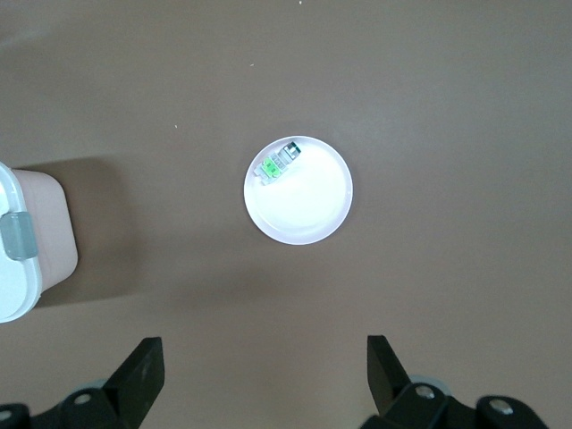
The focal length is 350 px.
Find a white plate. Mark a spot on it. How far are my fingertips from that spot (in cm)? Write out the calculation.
Where the fingertips would meet: at (265, 341), depth ≈ 16.4 cm
White plate: at (298, 209), depth ≈ 60.5 cm
Forward = object depth − fingertip depth = 60.5 − 16.4 = 44.1 cm
Right of the fingertips ≈ 2.9 cm
Down from the fingertips ≈ -7.1 cm
Total distance = √(forward² + right² + down²) = √(44.1² + 2.9² + (-7.1)²) = 44.8 cm
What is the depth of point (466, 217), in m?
0.599
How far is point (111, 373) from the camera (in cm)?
65.5
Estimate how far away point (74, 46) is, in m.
0.589
